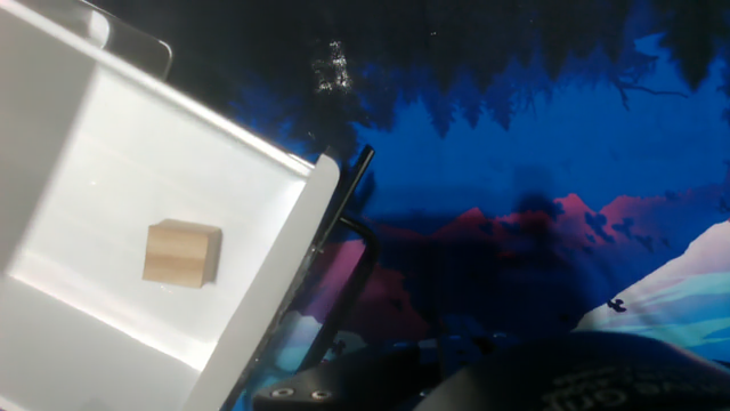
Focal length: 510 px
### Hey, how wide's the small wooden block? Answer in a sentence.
The physical width of the small wooden block comes out to 3.9 centimetres.

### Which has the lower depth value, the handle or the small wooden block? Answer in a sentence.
Out of the handle and the small wooden block, closest to the camera is the small wooden block.

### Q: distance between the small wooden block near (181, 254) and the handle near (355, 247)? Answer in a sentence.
distance from the small wooden block to the handle is roughly 16.0 centimetres

